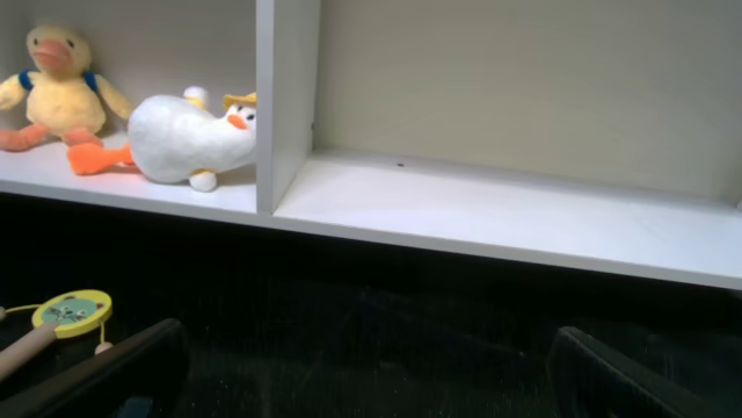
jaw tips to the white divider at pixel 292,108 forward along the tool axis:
26.7 cm
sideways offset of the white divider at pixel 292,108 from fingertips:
Left: 8.9 cm
